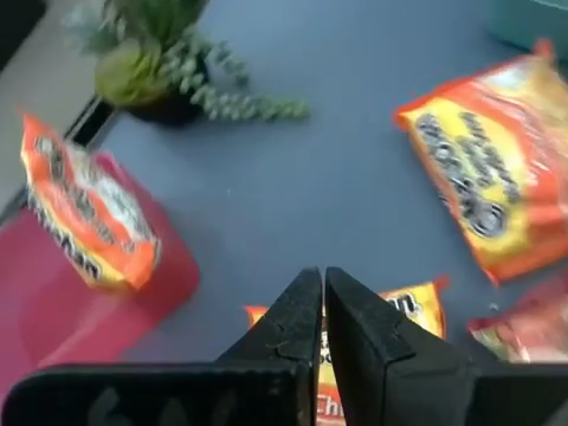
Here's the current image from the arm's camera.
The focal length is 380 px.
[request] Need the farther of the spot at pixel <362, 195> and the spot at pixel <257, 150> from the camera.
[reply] the spot at pixel <257, 150>
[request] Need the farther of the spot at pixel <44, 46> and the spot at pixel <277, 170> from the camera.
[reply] the spot at pixel <44, 46>
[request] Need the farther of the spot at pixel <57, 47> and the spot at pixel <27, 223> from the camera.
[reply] the spot at pixel <57, 47>
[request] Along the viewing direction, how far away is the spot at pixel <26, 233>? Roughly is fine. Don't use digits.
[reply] thirty-two centimetres
